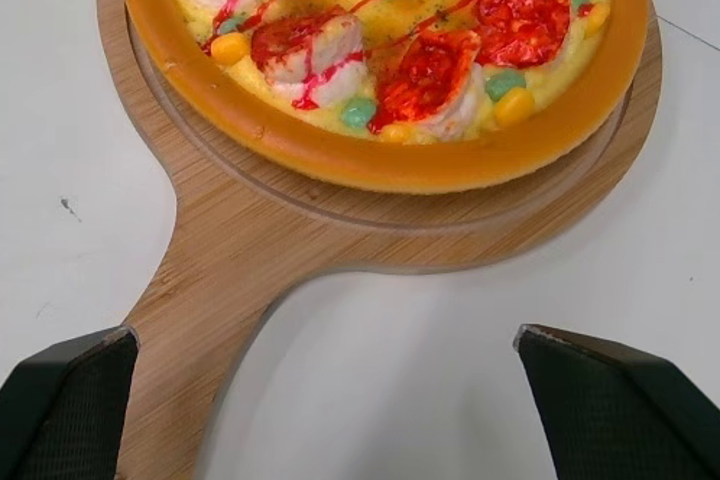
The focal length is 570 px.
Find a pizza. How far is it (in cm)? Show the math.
Position in the image: (417, 42)
Edge pixels: (197, 42), (599, 42)
Size in pixels = 599 − 197 = 402 px
True size ≈ 11.8 cm
Distance = focal length × true size / size in pixels = 570 × 11.8 / 402 = 16.7 cm
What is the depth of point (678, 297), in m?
0.173
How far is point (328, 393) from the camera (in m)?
0.156
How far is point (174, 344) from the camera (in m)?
0.147
